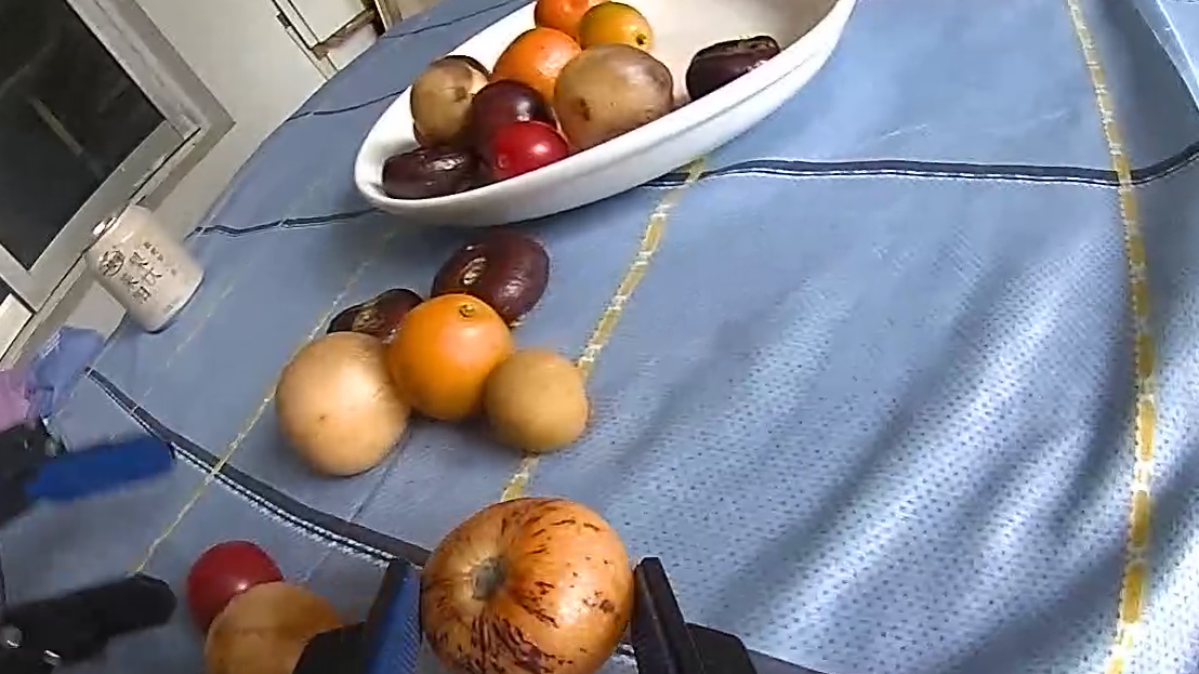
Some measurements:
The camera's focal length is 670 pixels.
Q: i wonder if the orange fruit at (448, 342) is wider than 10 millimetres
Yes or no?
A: yes
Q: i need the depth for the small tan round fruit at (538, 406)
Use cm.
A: It's roughly 17.3 centimetres from the lens.
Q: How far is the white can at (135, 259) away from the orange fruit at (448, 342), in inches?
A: About 13.7 inches apart.
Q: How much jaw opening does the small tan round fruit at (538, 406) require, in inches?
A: 1.1 inches, roughly.
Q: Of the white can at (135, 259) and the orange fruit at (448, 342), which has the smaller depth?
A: The orange fruit is the nearer one.
